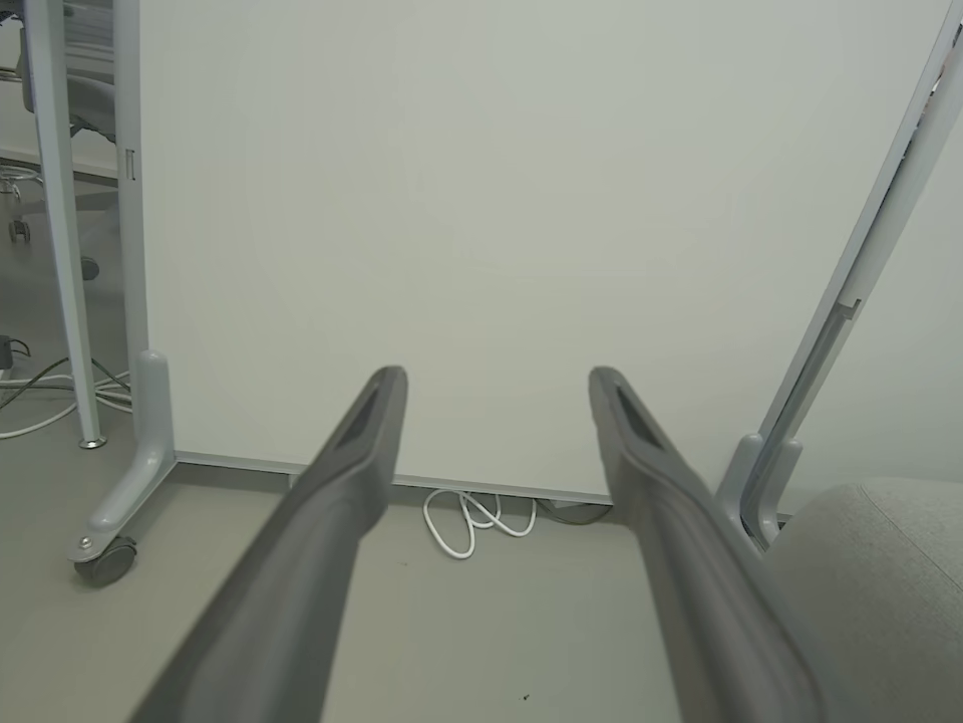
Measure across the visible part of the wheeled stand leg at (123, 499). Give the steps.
Actual size ≈ 27.2 cm
Endpoints: (93, 583), (168, 380)
Size in pixels = √((168 - 93)² + (583 - 380)²) = 216 px
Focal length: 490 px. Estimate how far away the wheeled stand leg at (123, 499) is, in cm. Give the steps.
Depth = focal length × actual size / size in pixels = 490 × 27.2 / 216 = 61.7 cm
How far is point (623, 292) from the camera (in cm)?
71.1
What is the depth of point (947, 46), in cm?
61.0
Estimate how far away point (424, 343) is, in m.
0.711
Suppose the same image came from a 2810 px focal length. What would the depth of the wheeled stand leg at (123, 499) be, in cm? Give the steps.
Depth = focal length × actual size / size in pixels = 2810 × 27.2 / 216 = 353.9 cm
